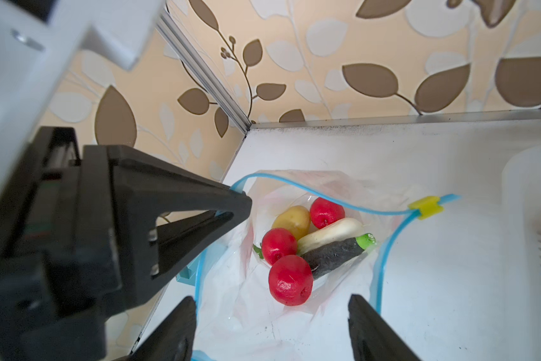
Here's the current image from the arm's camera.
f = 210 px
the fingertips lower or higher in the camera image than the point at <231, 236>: Lower.
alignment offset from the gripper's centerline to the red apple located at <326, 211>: 98 millimeters right, then 115 millimeters down.
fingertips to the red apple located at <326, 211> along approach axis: 248 millimeters.
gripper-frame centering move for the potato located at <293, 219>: 43 millimeters right, then 142 millimeters down.
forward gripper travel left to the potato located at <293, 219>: 264 millimeters.
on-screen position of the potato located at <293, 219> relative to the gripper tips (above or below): Above.
